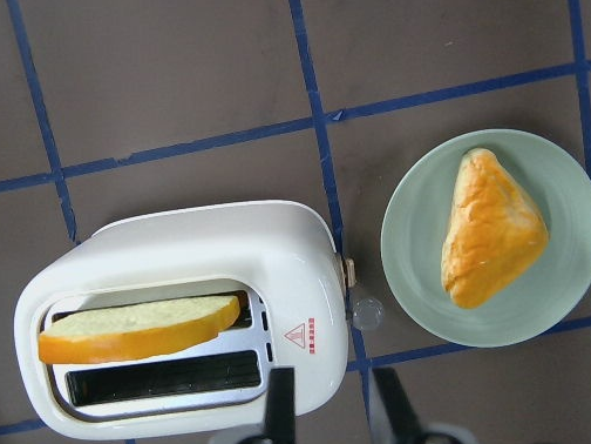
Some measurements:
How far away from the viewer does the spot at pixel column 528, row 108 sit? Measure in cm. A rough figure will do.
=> Approximately 48cm.
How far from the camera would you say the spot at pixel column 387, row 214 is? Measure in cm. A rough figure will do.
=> The camera is 48cm from the spot at pixel column 387, row 214.
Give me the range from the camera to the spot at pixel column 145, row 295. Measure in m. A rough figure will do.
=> Approximately 0.36m.
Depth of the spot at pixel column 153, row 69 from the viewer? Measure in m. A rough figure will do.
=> Estimated at 0.48m.
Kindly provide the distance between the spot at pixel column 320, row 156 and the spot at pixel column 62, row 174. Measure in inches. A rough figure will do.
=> ~9in
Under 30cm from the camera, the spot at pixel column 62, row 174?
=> no
